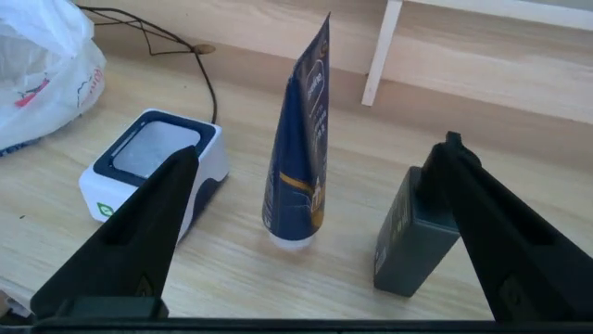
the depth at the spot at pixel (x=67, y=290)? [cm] 6.4
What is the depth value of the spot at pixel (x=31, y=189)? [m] 0.336
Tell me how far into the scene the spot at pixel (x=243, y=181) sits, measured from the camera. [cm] 36.1
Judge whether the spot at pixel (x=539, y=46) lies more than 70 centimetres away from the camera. no
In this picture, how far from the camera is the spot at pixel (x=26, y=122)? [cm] 34.9
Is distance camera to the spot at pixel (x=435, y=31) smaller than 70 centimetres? yes
